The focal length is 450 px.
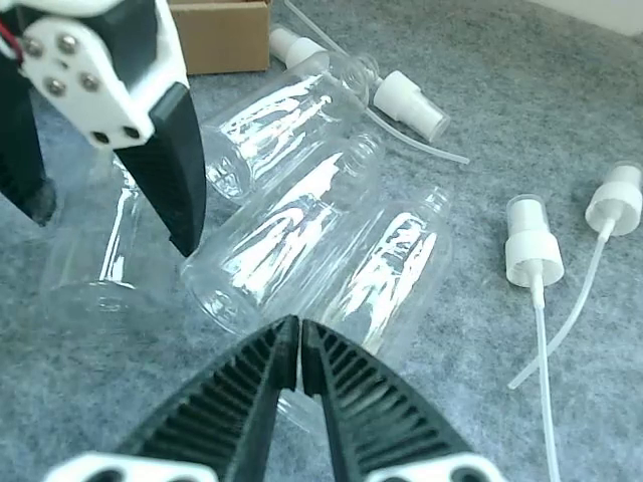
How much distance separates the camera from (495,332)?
0.192 metres

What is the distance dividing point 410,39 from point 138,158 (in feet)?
0.778

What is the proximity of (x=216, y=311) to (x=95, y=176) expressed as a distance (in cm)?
9.6

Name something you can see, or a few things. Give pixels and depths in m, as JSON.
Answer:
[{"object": "loose spray tops", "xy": [532, 252], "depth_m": 0.195}, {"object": "box", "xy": [216, 30], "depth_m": 0.240}]

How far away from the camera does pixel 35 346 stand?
0.169 meters

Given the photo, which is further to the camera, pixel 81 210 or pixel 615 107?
pixel 615 107

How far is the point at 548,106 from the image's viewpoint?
0.285 metres

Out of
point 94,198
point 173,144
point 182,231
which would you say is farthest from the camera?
point 94,198

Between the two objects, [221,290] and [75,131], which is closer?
[221,290]

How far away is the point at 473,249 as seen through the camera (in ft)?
0.708

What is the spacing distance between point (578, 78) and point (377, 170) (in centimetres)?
17.3

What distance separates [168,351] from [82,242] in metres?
0.066

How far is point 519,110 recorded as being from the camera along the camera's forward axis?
280 millimetres

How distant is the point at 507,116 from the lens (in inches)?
10.83

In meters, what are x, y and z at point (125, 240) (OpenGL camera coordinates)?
(-0.091, 0.000, -0.199)

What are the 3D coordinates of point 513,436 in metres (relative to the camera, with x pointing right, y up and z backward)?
(0.067, -0.072, -0.168)

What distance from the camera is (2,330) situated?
17.1 cm

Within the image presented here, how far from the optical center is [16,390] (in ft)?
0.525
